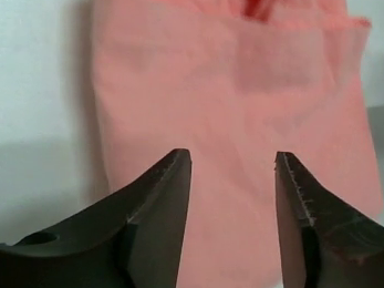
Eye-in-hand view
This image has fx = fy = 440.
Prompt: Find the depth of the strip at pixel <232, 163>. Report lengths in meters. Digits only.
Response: 0.273

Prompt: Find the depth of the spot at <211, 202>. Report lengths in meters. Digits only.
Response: 0.264

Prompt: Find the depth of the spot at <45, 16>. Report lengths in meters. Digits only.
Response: 0.198

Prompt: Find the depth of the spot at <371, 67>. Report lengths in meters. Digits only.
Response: 0.376

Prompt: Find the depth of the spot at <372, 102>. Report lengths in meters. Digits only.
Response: 0.382

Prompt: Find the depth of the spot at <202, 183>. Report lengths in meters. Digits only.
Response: 0.258

